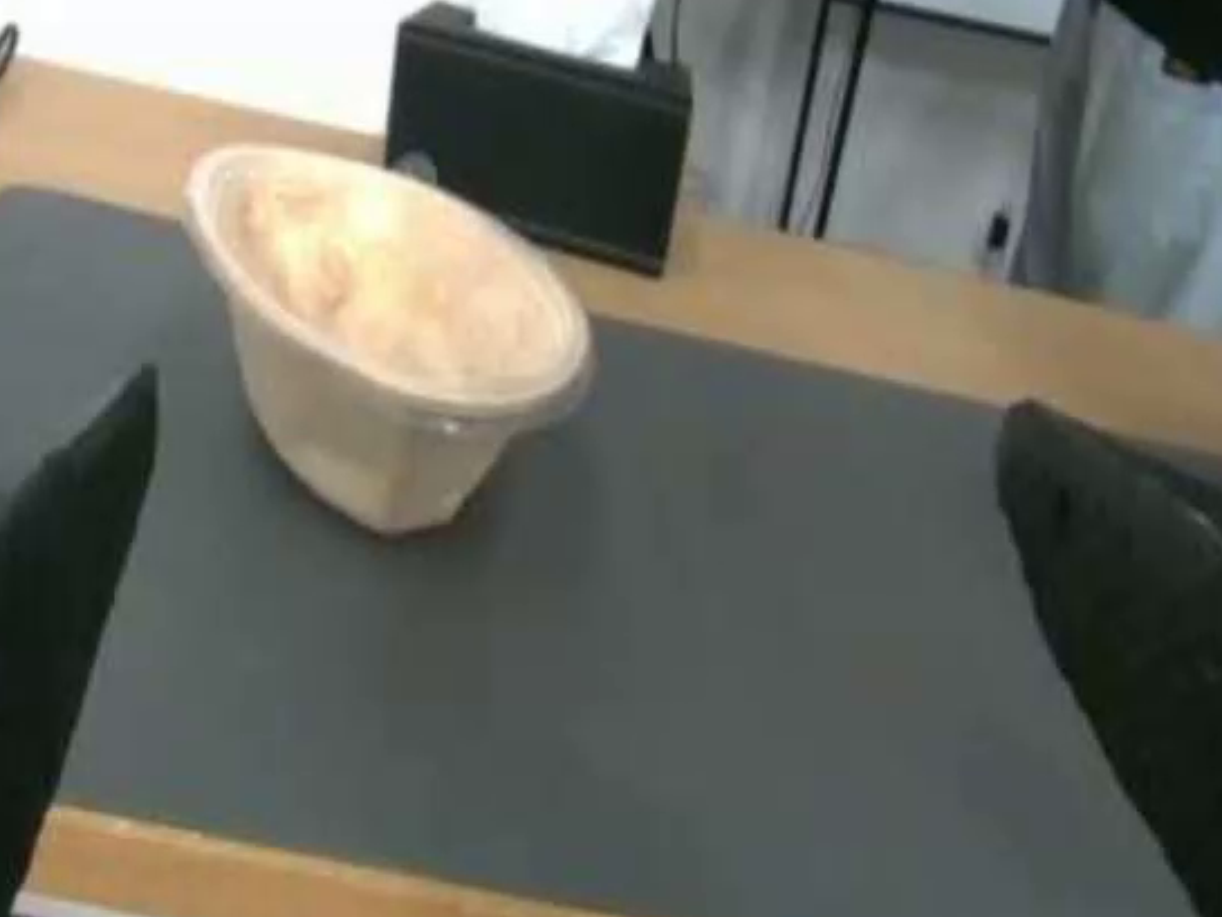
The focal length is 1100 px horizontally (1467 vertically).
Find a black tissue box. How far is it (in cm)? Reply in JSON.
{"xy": [554, 140], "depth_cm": 72.8}
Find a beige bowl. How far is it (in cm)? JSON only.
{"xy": [391, 393], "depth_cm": 35.9}
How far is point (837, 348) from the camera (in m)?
0.696
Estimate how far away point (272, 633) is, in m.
0.362
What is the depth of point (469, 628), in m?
0.388
